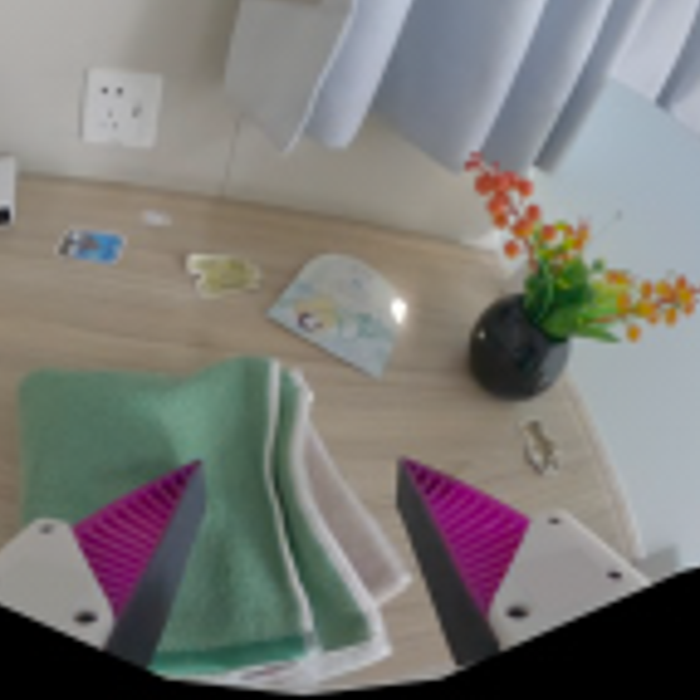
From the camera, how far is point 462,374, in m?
The camera is 0.419 meters from point 462,374.
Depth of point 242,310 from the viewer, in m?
Roughly 0.363 meters from the viewpoint.
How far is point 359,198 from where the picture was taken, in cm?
Close to 51.7 centimeters.
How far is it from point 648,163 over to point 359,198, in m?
Best guess: 0.361 meters.
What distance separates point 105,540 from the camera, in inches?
About 3.7 inches.
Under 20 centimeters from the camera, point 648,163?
Nope
